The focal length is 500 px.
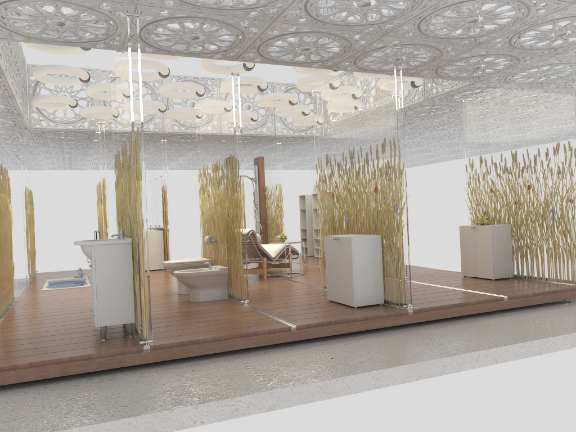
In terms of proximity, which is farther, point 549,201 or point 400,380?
point 549,201

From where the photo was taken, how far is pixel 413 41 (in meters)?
5.38

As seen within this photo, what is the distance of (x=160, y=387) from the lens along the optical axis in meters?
3.39

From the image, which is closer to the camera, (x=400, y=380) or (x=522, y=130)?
(x=400, y=380)

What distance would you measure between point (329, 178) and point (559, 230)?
9.42ft

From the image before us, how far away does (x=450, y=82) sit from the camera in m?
7.80

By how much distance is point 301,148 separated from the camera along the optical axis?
1337 centimetres

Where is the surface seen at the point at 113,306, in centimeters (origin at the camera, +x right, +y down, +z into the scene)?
(-144, 75, 412)

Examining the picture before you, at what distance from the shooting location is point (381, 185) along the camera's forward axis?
17.0 ft

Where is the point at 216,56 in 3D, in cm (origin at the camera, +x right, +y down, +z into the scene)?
(-81, -181, 566)

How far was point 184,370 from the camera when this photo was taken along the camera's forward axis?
3.76 metres

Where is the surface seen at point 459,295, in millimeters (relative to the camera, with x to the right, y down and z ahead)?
(1922, 887, 5597)

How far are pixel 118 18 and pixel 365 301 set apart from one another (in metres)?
3.56

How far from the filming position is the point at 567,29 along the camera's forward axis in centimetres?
522

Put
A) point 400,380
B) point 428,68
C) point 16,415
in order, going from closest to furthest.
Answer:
point 16,415, point 400,380, point 428,68

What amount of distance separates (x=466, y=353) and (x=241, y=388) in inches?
70.8

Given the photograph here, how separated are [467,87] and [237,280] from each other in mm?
4603

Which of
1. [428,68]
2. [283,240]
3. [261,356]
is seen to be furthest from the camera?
[283,240]

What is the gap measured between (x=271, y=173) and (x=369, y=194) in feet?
20.1

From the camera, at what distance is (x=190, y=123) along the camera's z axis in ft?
34.4

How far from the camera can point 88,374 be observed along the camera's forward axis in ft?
12.3

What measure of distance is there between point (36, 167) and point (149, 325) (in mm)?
13149
